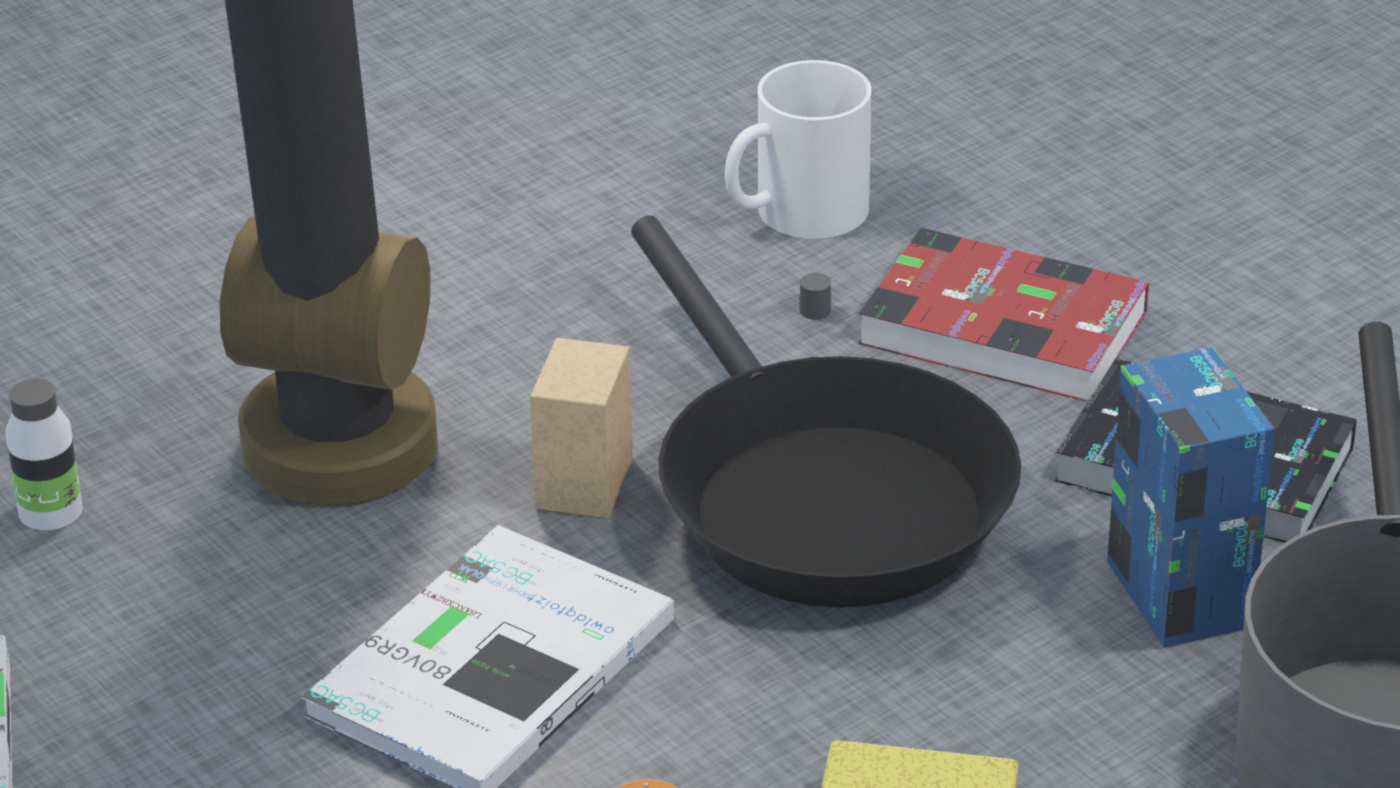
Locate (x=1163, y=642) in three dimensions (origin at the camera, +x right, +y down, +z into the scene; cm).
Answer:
(29.5, 15.8, 224.2)

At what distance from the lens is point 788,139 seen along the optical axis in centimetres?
258.0

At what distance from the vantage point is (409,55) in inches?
112.09

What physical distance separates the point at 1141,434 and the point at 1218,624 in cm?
13.8

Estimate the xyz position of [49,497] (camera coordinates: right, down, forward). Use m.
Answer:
(-0.432, 0.069, 2.340)

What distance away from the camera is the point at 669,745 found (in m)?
2.18

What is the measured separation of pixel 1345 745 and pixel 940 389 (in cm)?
47.4

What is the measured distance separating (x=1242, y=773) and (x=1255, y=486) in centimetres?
18.0

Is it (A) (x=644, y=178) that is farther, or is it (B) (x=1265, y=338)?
(A) (x=644, y=178)

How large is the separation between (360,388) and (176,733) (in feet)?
0.94

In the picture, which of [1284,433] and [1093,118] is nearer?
[1284,433]

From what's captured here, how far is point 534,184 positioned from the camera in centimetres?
269.1

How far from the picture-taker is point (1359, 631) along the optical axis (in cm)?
221.4

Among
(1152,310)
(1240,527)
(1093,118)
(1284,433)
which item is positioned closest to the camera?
(1240,527)

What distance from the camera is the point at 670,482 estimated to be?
7.638 ft

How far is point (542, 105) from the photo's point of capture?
9.130 ft

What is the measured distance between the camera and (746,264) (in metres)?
2.60
